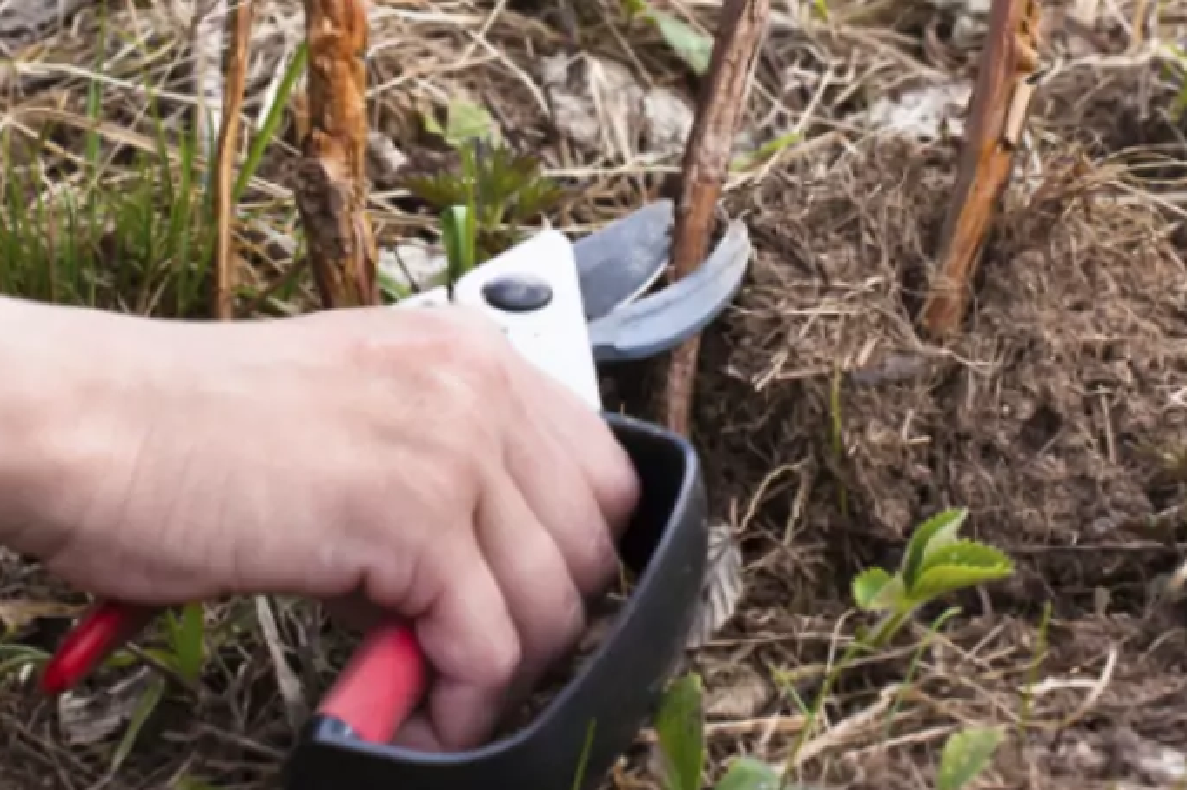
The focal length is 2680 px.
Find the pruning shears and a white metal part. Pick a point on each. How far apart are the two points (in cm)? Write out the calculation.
Pruning shears: pixel (637, 644), depth ≈ 63.1 cm
White metal part: pixel (540, 324), depth ≈ 69.7 cm
Gap in the image plane ≈ 8.2 cm
Depth gap = 69.7 − 63.1 = 6.6 cm
Straight-line distance = √(gap in the image plane² + depth gap²) = √(8.2² + 6.6²) = 10.5 cm
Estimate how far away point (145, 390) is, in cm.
60.1
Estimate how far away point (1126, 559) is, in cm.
71.1
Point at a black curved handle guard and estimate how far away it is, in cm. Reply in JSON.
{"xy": [547, 747], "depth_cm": 60.9}
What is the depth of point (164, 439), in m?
0.599
